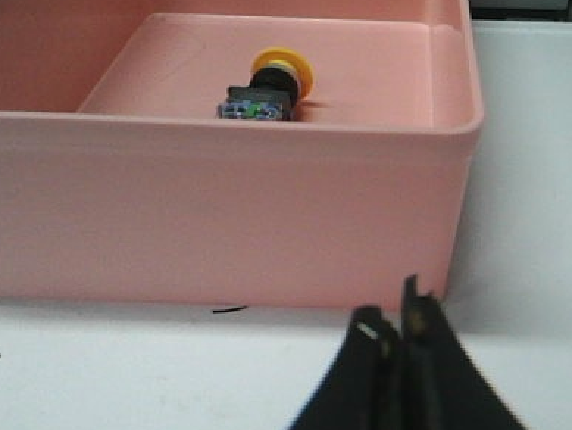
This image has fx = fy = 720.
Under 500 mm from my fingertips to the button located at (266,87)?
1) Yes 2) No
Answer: 1
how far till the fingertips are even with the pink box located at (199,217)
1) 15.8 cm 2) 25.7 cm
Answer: 1
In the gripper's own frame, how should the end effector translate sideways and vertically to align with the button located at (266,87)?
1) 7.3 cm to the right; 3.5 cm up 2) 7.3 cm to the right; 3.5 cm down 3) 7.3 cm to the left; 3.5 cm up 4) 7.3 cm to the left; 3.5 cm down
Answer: 4
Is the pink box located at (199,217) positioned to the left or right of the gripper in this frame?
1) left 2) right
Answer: 1
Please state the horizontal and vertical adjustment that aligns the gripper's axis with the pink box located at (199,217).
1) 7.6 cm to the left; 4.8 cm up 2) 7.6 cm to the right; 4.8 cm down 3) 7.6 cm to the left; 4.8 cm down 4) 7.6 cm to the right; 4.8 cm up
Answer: 3
